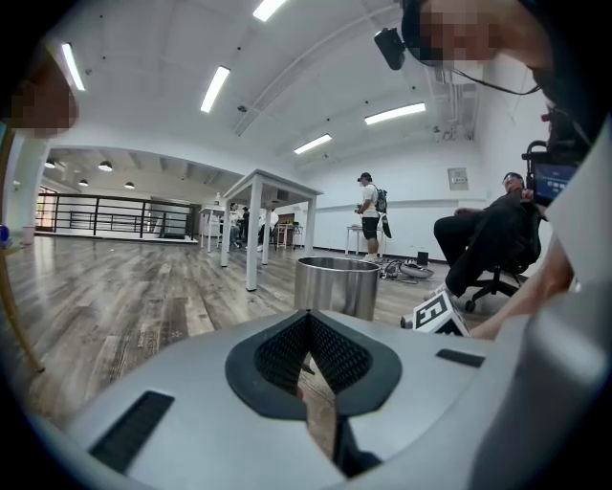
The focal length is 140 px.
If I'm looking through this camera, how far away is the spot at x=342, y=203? Approximately 14.4 feet.
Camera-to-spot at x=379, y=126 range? Approximately 9.4 feet.
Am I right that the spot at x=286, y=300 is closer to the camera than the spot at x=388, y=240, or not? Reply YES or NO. YES.
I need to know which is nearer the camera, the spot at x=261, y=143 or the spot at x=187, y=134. The spot at x=187, y=134.
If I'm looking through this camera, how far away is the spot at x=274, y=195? Approximately 3.4 feet.
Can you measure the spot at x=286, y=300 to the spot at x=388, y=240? Approximately 12.0 feet.
